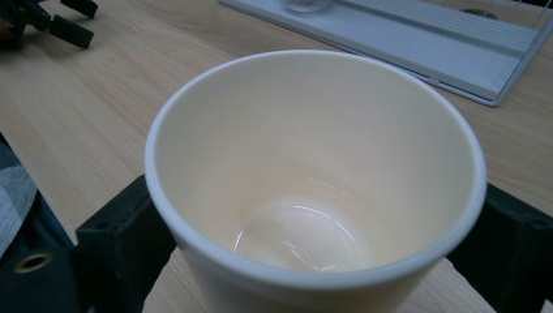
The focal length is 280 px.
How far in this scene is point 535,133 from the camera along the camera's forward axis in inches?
9.35

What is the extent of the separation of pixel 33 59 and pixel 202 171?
15.20 inches

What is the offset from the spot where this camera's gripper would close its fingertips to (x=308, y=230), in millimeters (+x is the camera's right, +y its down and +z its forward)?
(7, 29, 25)

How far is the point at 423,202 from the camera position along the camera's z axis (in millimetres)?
87

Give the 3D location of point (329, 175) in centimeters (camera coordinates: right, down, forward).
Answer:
(2.5, 0.9, 13.2)

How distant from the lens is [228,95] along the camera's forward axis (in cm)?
9.7

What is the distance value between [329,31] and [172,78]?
189mm

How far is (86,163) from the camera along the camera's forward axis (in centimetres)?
23.1

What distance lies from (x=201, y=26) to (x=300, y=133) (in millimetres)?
332

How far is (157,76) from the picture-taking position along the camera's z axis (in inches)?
12.24

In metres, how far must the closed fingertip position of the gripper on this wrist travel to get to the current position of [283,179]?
0.03

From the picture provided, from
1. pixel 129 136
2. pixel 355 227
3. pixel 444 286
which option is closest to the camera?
pixel 355 227

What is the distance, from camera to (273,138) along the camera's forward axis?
122 millimetres

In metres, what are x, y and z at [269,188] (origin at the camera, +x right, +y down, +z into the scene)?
(-0.003, 0.016, 0.139)

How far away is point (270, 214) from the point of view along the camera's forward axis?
14.5cm

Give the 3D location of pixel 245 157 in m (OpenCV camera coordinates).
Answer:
(-0.013, 0.000, 0.119)

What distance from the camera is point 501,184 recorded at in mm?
206

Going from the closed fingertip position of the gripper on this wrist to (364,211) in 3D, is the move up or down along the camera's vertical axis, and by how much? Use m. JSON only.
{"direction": "down", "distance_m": 0.018}

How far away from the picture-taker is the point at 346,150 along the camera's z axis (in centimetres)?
12.0

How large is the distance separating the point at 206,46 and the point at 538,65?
37.3 cm

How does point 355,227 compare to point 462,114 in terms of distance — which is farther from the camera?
point 462,114

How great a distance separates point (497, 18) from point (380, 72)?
0.42 metres

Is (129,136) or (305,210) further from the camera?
(129,136)

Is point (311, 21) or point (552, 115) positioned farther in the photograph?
point (311, 21)

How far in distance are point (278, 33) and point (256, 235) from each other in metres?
0.30

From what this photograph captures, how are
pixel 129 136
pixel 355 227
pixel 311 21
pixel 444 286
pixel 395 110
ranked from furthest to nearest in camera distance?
pixel 311 21, pixel 129 136, pixel 444 286, pixel 355 227, pixel 395 110

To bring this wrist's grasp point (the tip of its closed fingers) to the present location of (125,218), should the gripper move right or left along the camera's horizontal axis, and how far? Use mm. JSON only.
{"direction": "left", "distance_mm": 42}
